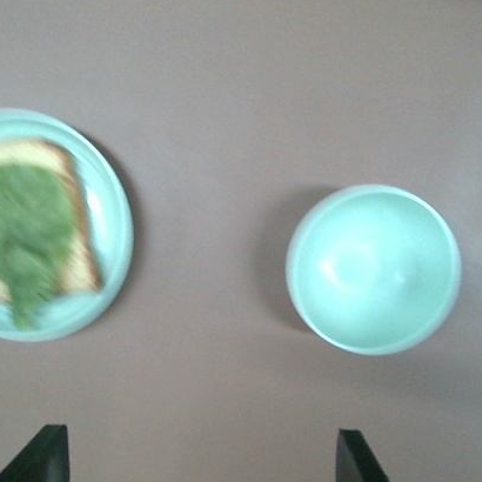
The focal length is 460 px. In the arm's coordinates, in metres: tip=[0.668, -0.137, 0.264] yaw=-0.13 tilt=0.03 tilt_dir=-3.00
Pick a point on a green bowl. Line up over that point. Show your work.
Green bowl: pixel (373, 263)
Going straight down, the gripper lands at: (228, 320)
Gap right in the picture: about 0.129 m
Gap up in the picture: about 0.053 m
Picture right, in the arm's axes = (cos(yaw), sin(yaw)) = (cos(-0.13), sin(-0.13)) = (0.992, -0.130)
Picture up, in the arm's axes = (-sin(yaw), cos(yaw)) = (0.130, 0.992)
Move = gap right * picture right + gap up * picture up = 0.129 * (0.992, -0.130) + 0.053 * (0.130, 0.992) = (0.135, 0.036) m
Target = tip + move = (0.668, -0.137) + (0.135, 0.036) = (0.803, -0.101) m
Length of the move = sqrt(0.135^2 + 0.036^2) = 0.140 m
Lined up already (within 0.02 m)? 0.140 >= 0.02, so no
